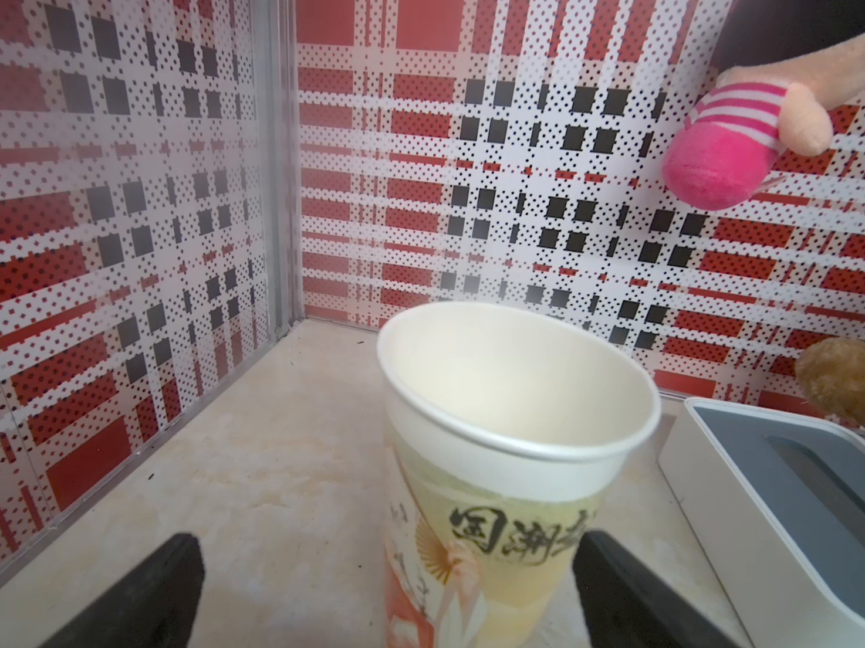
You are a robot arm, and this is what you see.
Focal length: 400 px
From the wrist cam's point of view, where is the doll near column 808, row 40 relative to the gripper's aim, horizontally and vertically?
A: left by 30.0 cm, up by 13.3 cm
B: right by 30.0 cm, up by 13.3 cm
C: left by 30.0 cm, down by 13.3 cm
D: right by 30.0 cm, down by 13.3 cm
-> B
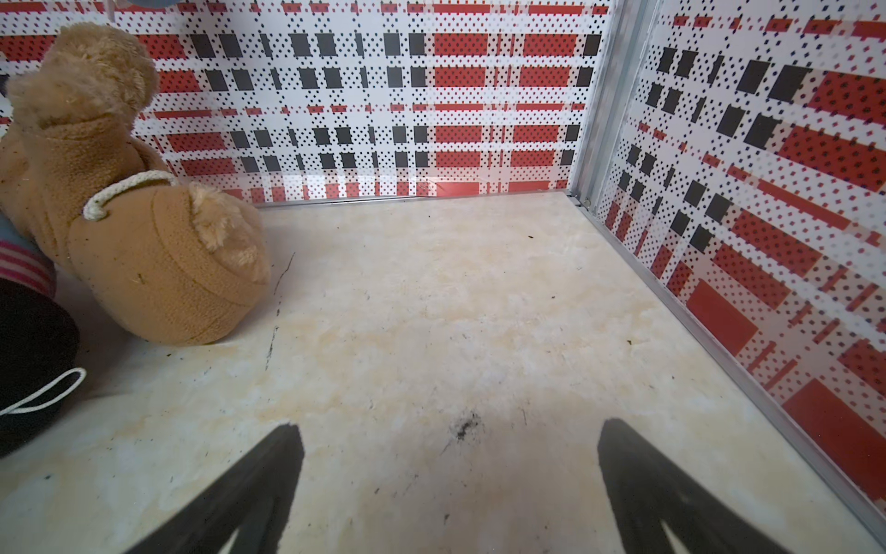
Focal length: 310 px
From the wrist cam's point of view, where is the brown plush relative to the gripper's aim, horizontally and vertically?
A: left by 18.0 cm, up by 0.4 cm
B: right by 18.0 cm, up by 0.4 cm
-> A
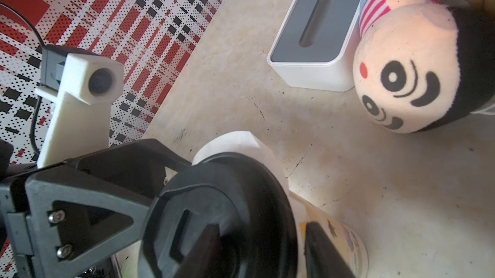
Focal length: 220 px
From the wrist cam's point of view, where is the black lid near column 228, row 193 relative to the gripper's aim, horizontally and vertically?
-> left by 1.5 cm, up by 1.2 cm
